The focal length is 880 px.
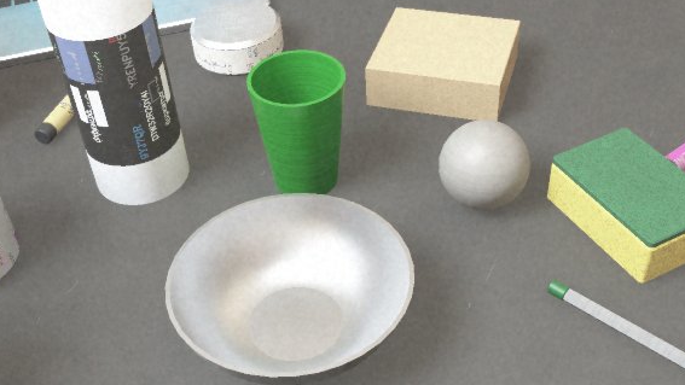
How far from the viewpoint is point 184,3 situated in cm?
90.8

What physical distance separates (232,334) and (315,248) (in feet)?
0.29

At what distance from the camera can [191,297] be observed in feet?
1.91

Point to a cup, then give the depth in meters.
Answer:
[300, 127], 0.634 meters

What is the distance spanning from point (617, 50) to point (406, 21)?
0.20 m

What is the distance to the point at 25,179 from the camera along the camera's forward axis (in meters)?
0.73

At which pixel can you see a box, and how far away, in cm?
[443, 64], 75.1 cm

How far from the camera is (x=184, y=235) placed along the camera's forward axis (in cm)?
66.8

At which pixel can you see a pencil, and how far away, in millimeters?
(638, 334), 566 millimeters

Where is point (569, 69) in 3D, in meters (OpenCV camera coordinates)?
(0.204, -0.110, 0.805)

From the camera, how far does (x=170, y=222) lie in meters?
0.68

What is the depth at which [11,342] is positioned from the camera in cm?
59.7

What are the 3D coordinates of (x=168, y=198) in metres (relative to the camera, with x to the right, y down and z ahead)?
(-0.138, 0.005, 0.701)

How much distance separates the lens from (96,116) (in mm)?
641

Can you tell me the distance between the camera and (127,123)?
2.119 ft
